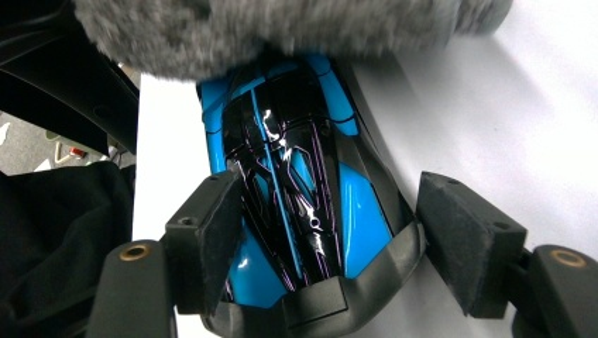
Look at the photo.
**What is the depth value of the car seen at column 296, row 162, in centimetres? No need to be exact. Leave out the unit.**
9

**how far away is the spot at column 525, row 116 from the camera in this shot
(in centimetres) No need to be exact. Leave out the unit.**
11

**Distance of the spot at column 432, row 235 relative to the car seen at column 296, row 162, in centimetres? No need to be exact. Leave out the unit.**
4

**How much distance separates the camera from the spot at column 508, row 158, in centimetres? No need to be exact. Leave out the unit.**
11

**Pick the nearer of the spot at column 72, row 316 and the spot at column 432, row 235.**
spot at column 432, row 235

**How far does the spot at column 525, row 116 sit from the spot at column 360, row 280, in centimetres? No need to be exact. Leave out the unit.**
9

**Estimate, in the real 3D scene, the distance from the spot at column 373, row 66 to the spot at column 508, row 158. (in centimetres) No need to be exact. Leave out the unit.**
7

**what is distance of the spot at column 456, row 276 to the camera
(in centimetres) No need to be exact. Leave out the unit.**
7

